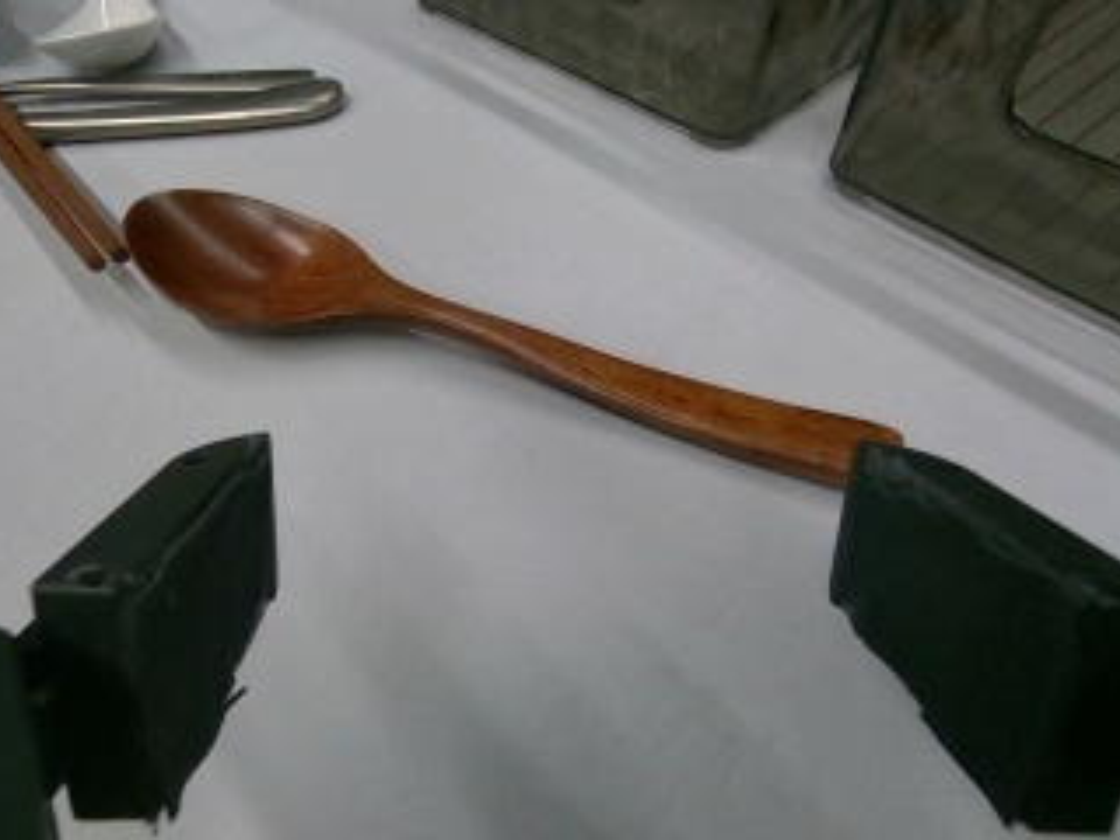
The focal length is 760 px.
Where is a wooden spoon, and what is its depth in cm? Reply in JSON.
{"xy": [439, 316], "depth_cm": 17.0}
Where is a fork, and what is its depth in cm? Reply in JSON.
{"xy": [92, 85], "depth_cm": 25.8}
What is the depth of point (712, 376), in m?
0.167
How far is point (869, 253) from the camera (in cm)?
18.5
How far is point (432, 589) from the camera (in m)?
0.142
